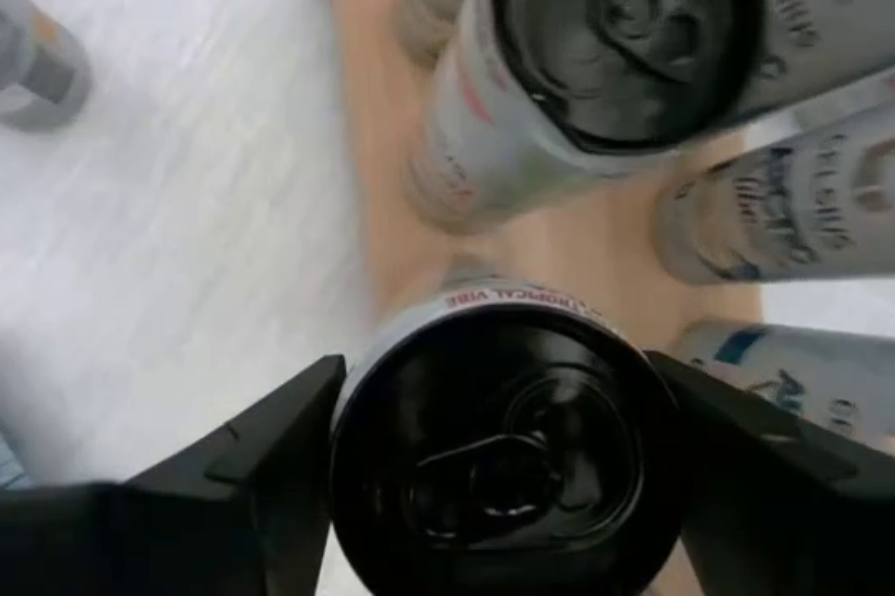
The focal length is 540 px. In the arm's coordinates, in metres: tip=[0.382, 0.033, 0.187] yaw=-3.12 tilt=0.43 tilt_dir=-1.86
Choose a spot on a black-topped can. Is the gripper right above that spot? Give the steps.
Black-topped can: pixel (511, 456)
Going straight down, the gripper lands at: (491, 387)
Gap right in the image ≈ -0.003 m
Gap up in the image ≈ -0.007 m
Image right, in the arm's axes = (cos(yaw), sin(yaw)) = (cos(-3.12), sin(-3.12)) = (-1.000, -0.022)
Image up, in the arm's axes = (-sin(yaw), cos(yaw)) = (0.022, -1.000)
Move = gap right × image right + gap up × image up = -0.003 × (-1.000, -0.022) + (-0.007) × (0.022, -1.000) = (0.003, 0.007) m
Target = tip + move = (0.382, 0.033) + (0.003, 0.007) = (0.385, 0.040) m
Distance to move = √(0.003² + 0.007²) = 0.008 m
Lined up (within 0.02 m)? 0.008 < 0.02, so yes
